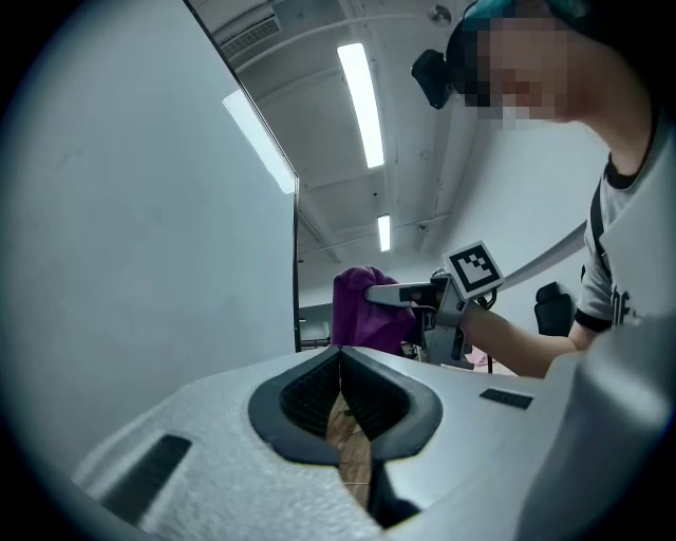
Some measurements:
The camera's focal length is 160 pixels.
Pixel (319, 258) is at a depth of 4.68 meters.
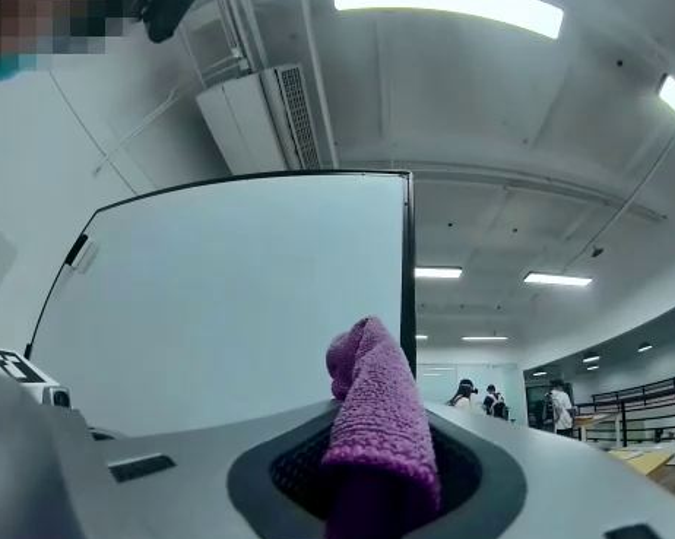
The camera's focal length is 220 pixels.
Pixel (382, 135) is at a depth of 1.95 meters.
